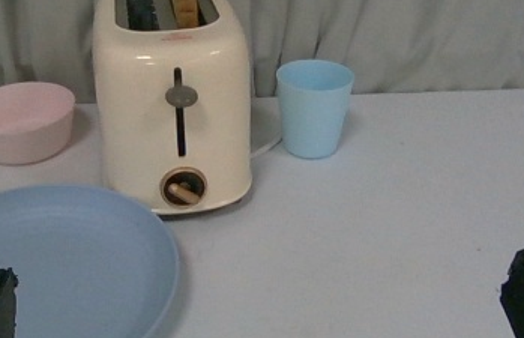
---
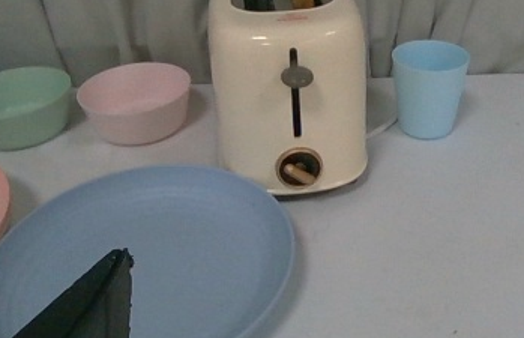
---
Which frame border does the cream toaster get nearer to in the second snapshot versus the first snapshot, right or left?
right
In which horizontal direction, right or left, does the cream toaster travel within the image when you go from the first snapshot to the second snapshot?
right
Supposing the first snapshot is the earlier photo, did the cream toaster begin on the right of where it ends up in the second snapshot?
no
